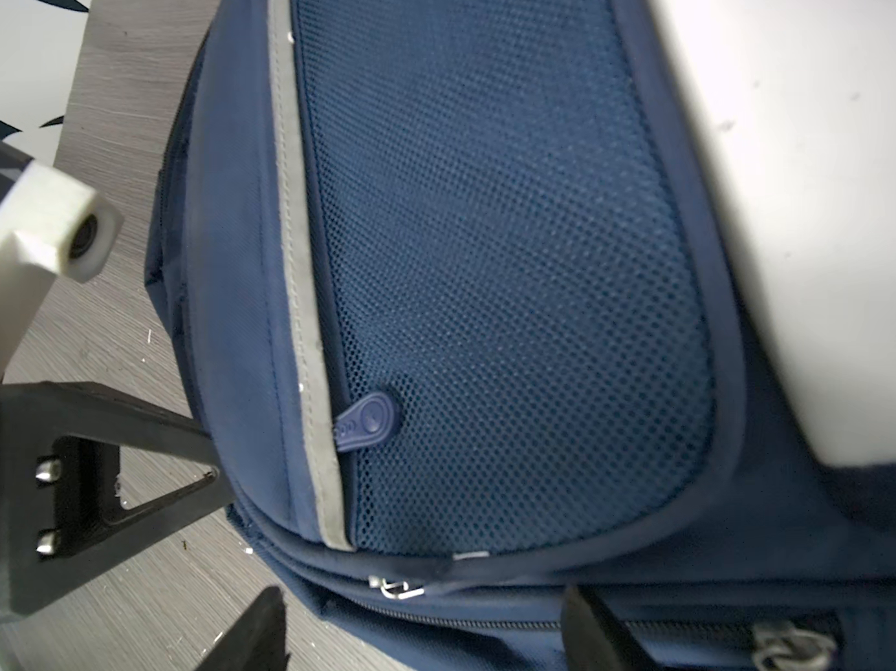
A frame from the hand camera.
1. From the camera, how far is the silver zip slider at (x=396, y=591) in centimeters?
It's about 11.7 cm away.
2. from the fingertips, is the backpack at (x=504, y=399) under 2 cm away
no
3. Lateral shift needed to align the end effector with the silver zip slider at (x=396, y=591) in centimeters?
I'd say 1.2 cm left.
